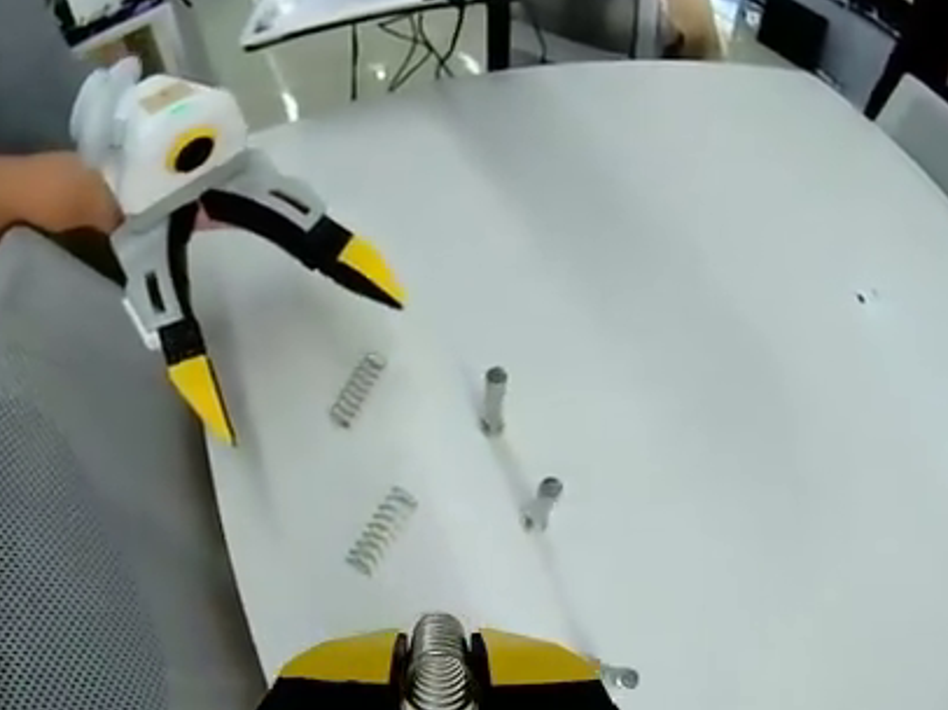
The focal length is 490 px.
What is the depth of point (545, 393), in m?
0.31
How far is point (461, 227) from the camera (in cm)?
39.0
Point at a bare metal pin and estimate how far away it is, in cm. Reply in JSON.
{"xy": [493, 393], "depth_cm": 26.1}
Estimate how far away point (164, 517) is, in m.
0.29
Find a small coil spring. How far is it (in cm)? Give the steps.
Location: (353, 393)
Edge pixels: (337, 424), (377, 353)
Span in the image = √((377 - 337)² + (424 - 353)²) = 81 px
Actual span ≈ 5.6 cm
Distance from the camera = focal length · actual span / span in the image = 490 · 5.6 / 81 = 33.9 cm
